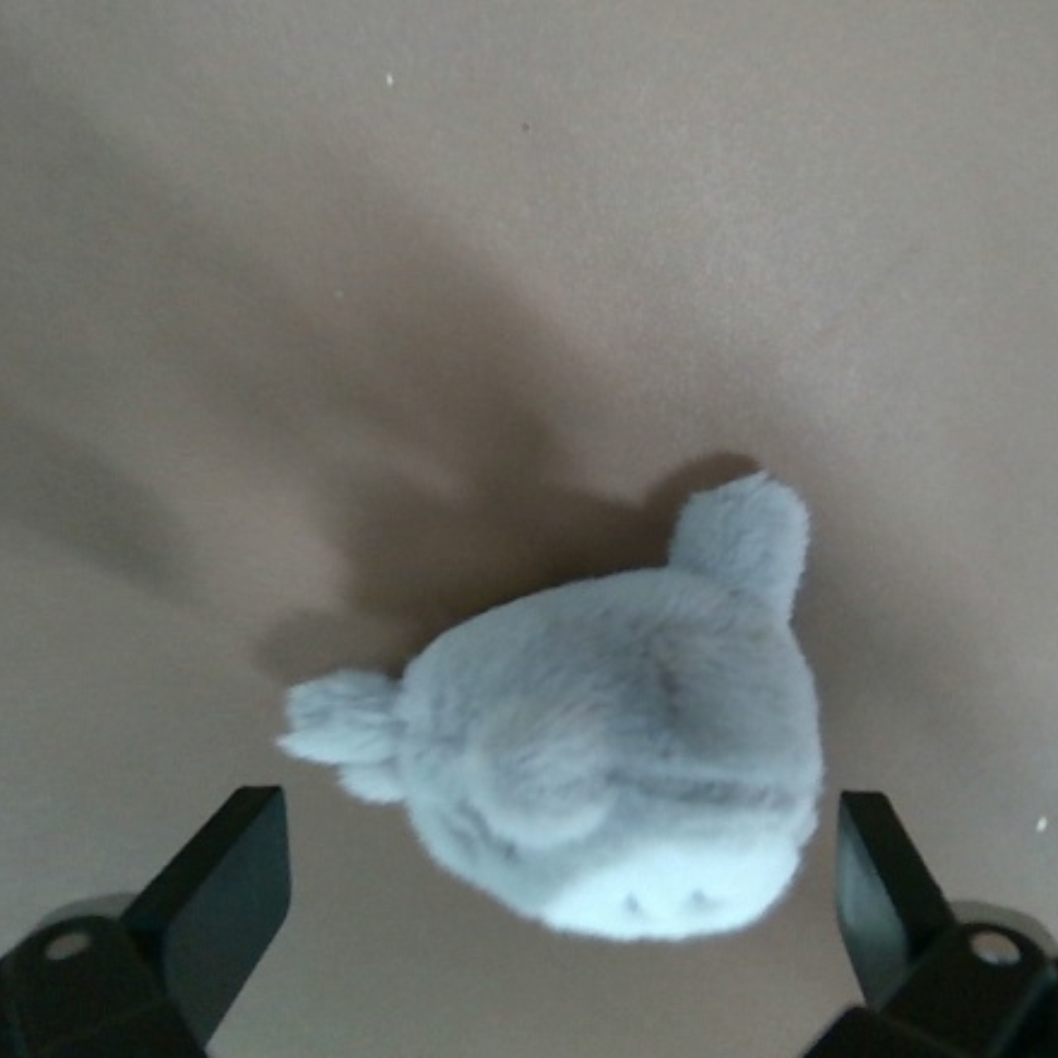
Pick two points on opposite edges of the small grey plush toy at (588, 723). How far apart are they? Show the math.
Actual size ≈ 7.4 cm
Edges: (528, 597), (689, 934)
Size in pixels = √((689 − 528)² + (934 − 597)²) = 373 px
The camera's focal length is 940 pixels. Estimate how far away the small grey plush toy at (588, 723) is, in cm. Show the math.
Distance = focal length × actual size / size in pixels = 940 × 7.4 / 373 = 18.6 cm
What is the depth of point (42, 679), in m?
0.200
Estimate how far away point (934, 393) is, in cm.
22.2
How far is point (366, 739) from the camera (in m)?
0.207
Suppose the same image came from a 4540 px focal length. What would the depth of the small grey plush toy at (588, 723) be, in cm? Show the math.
Distance = focal length × actual size / size in pixels = 4540 × 7.4 / 373 = 90.1 cm
